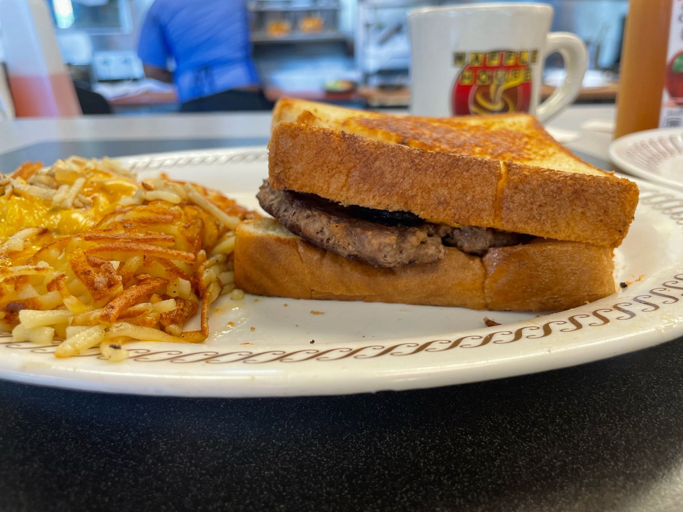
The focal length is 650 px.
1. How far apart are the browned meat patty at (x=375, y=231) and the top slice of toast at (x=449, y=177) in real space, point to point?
approx 3 centimeters
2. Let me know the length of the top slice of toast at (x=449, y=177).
close to 12 centimeters
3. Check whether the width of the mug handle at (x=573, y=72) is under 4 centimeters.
yes
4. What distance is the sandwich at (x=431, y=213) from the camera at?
I'd estimate 20 centimeters.
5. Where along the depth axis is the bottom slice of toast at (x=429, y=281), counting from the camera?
Estimated at 21 centimeters.
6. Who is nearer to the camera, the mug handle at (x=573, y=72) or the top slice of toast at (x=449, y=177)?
The top slice of toast is nearer the lens.
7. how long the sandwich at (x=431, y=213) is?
My estimate is 12 centimeters.
